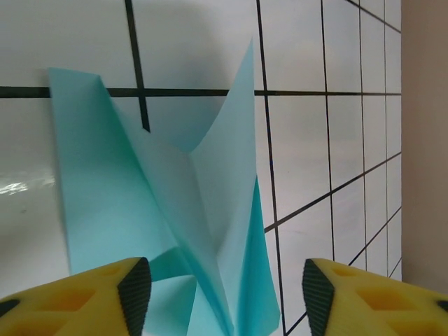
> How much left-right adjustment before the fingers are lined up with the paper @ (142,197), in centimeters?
Left: 4.1 centimeters.
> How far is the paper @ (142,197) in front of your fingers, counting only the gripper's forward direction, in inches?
About 1.8 inches.
